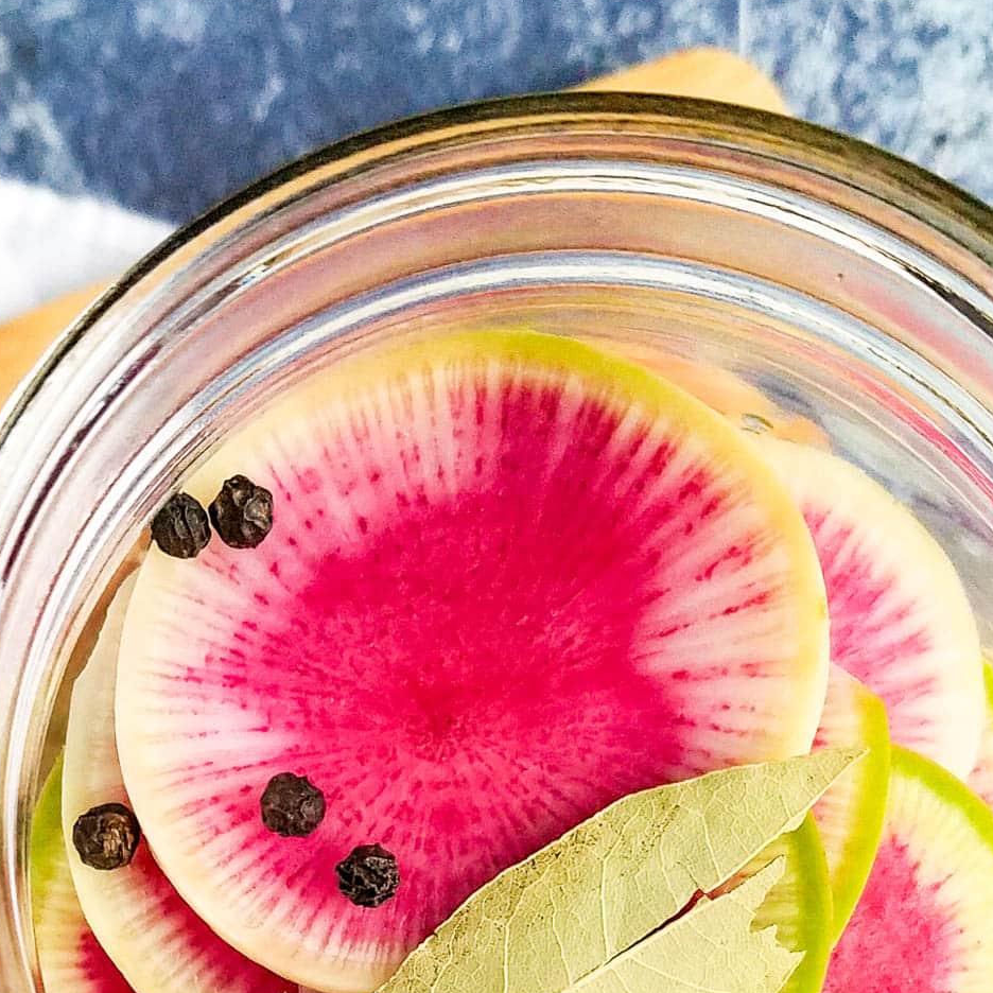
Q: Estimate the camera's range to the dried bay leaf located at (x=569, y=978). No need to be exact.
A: 8in.
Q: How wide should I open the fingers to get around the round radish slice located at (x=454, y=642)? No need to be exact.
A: 2in.
